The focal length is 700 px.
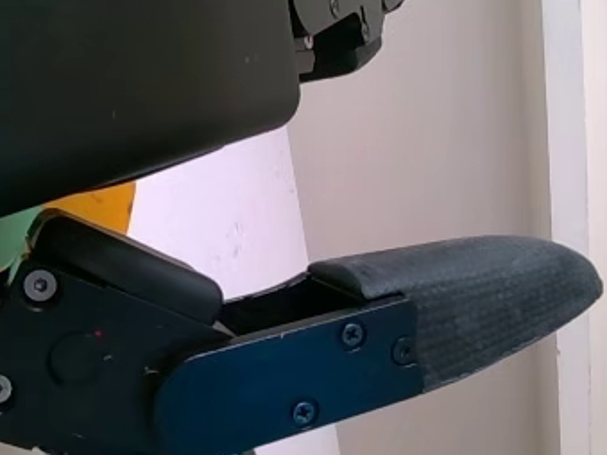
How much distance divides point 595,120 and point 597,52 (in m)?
0.052

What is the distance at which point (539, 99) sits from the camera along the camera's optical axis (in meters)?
0.560

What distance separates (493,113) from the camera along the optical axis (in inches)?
23.49

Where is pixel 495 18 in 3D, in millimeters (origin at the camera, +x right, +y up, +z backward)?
(149, 163, -579)

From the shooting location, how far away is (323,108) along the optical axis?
62.2 centimetres

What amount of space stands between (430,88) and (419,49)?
0.108 feet

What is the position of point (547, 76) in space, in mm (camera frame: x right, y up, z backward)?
(179, 111, -546)

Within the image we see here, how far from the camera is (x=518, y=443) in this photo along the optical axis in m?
0.650

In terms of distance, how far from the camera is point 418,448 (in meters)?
0.668

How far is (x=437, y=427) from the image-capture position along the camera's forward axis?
2.162ft

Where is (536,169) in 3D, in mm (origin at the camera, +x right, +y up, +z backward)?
(187, 46, -592)

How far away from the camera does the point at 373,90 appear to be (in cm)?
61.1

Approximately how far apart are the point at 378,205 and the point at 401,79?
109 mm

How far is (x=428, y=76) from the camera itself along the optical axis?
59.8 centimetres

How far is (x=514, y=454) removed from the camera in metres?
0.653
